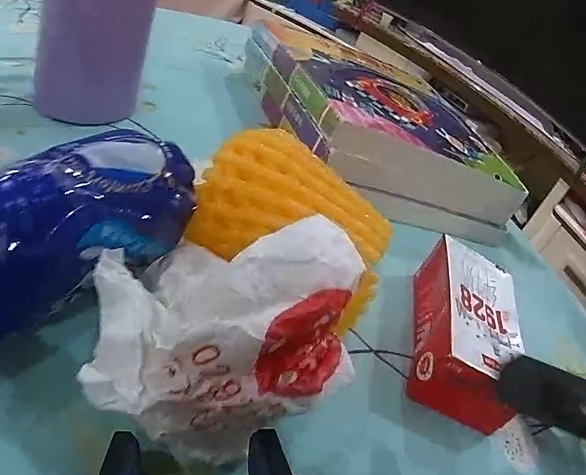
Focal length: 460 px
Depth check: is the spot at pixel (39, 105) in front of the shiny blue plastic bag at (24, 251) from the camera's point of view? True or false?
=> False
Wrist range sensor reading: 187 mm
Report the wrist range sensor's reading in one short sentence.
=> The wrist range sensor reads 187 mm.
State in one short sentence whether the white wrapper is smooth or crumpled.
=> The white wrapper is crumpled.
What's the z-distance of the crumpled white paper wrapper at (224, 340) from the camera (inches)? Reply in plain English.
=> Depth: 3.7 inches.
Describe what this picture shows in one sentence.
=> A tabletop holds a crumpled white wrapper with red markings, a shiny blue package, a textured yellow-orange object, a small red-and-white box, a purple object and a thick, colorful book or box.
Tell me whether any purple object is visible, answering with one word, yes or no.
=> Yes
